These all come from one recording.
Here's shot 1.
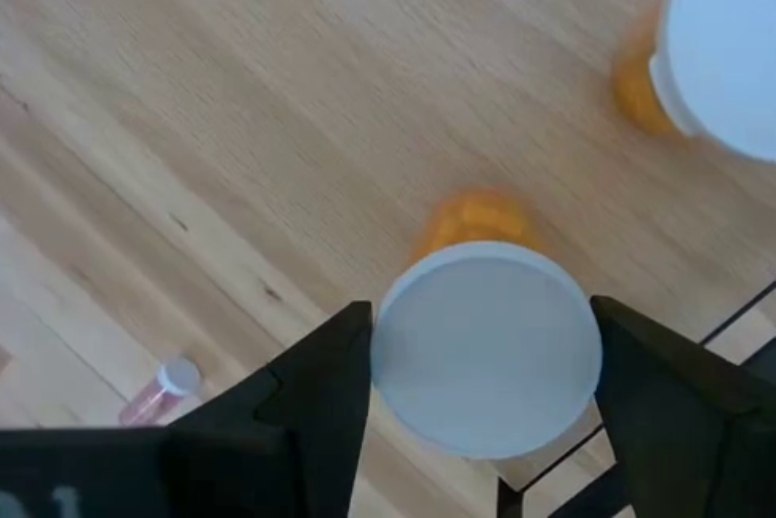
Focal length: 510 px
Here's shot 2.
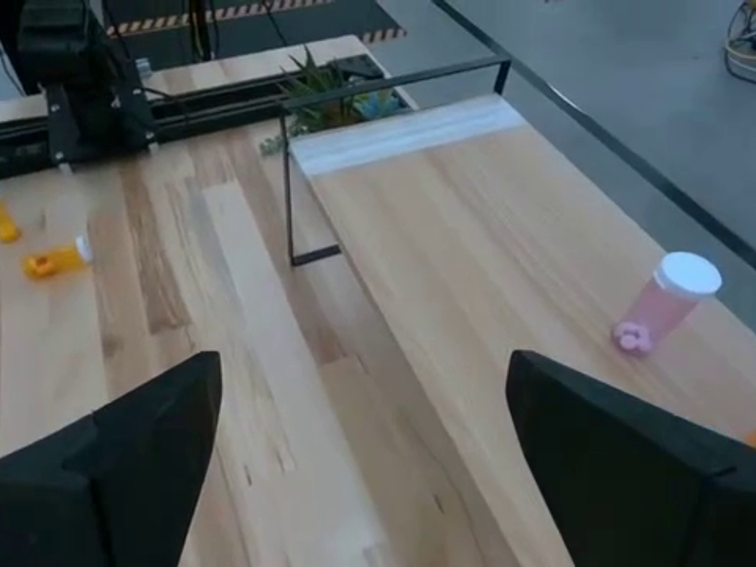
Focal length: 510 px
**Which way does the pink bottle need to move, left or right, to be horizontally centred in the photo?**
Left

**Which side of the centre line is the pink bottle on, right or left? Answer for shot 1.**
Left

